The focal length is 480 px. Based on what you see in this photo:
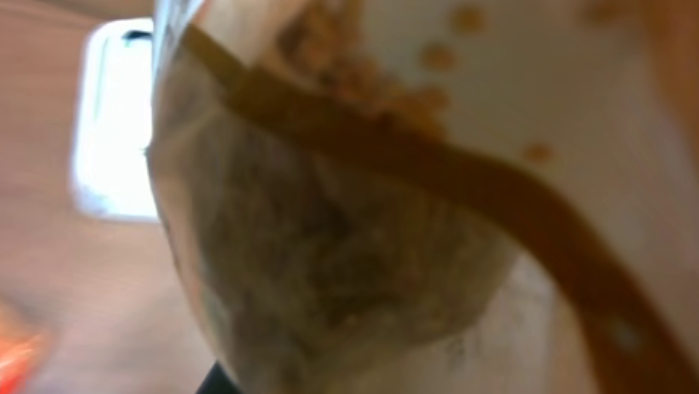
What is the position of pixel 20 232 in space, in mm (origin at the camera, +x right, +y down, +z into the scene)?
(-241, 27, 333)

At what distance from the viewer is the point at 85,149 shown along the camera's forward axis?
0.37 m

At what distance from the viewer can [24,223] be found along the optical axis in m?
0.34

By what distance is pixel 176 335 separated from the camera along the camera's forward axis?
344 mm

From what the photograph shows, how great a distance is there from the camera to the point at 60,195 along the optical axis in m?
0.35

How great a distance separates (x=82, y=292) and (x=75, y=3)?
26.0 centimetres

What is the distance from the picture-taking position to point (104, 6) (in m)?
0.41

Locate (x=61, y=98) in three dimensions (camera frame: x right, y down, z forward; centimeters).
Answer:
(-23.8, -8.1, 37.4)

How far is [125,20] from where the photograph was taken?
414mm

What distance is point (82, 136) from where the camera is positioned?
0.37 meters

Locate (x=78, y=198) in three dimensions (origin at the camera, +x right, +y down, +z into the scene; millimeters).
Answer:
(-209, 1, 353)

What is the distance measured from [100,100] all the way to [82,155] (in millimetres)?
52

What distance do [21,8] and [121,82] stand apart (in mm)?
114

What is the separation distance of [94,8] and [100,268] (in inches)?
9.40

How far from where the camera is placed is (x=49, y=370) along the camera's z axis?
0.31 meters

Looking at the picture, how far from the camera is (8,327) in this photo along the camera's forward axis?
0.31 meters

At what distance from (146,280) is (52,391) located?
3.60 inches
